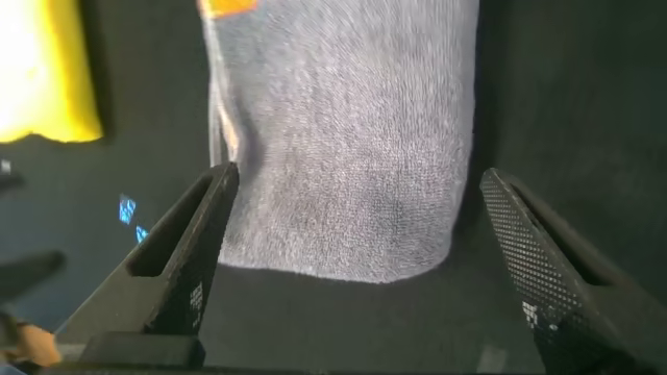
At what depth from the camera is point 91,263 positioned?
0.382m

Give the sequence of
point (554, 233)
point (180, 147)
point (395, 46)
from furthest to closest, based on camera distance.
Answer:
point (180, 147) > point (395, 46) > point (554, 233)

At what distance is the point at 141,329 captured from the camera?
0.066 m

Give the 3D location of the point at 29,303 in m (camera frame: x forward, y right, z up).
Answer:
(0.463, -0.417, -0.156)

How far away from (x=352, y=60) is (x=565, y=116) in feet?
0.376

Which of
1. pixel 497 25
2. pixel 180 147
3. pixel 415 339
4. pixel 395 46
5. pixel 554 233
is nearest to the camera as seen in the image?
pixel 554 233

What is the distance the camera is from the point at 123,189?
32.8cm

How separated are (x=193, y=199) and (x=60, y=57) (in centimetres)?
26.7

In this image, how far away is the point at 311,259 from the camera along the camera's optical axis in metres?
0.189

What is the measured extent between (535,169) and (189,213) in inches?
7.02

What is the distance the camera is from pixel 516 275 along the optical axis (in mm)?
102

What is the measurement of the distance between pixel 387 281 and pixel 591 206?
4.61 inches

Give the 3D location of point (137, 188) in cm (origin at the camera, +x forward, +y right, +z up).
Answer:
(32.0, -18.5, 0.3)

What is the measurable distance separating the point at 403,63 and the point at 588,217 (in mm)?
131

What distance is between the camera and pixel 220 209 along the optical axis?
0.108 meters

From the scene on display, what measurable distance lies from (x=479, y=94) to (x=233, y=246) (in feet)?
0.538

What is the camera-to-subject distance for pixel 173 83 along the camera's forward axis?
273 mm

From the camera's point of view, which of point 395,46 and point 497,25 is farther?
point 497,25

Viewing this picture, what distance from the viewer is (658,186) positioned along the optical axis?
0.168m

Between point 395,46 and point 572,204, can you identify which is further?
point 572,204

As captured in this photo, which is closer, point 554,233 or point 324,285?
point 554,233

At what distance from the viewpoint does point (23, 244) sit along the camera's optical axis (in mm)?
434

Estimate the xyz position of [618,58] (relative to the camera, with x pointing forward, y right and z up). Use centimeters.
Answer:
(16.2, 13.9, 6.4)
